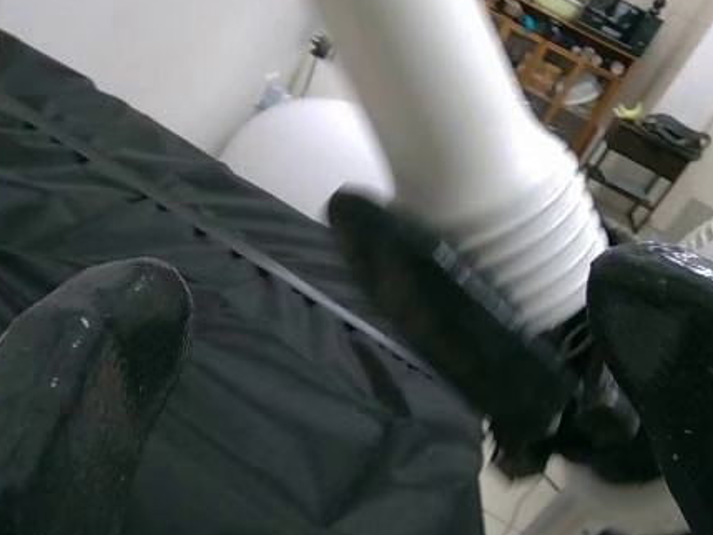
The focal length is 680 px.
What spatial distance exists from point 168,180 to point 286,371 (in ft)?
0.666

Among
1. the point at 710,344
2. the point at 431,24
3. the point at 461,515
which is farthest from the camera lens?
the point at 461,515

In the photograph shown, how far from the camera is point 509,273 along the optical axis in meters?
0.154

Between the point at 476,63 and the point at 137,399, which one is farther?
the point at 476,63

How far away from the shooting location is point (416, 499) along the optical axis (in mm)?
334

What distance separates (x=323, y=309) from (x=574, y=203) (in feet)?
0.971

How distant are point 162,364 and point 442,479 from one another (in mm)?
294

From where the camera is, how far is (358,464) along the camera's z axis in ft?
1.106

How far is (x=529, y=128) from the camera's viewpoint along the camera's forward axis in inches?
6.14

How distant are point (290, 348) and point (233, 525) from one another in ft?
0.436

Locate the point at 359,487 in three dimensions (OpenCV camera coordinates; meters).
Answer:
(0.002, 0.103, 0.324)

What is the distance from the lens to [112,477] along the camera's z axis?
73 mm

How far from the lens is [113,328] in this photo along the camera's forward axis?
74mm

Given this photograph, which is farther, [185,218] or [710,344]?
[185,218]

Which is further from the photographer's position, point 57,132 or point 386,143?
point 57,132

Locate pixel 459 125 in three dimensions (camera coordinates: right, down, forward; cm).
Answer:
(2.4, -3.2, 15.1)

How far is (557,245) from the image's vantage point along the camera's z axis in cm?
15.5

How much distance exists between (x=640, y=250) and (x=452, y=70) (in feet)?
0.231

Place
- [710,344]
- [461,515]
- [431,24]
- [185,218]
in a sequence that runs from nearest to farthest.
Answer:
[710,344] < [431,24] < [461,515] < [185,218]

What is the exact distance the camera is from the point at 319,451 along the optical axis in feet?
1.088

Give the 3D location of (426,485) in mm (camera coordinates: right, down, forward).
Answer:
(35, 109, 345)

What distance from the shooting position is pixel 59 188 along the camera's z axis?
0.421 m

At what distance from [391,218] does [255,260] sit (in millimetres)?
315
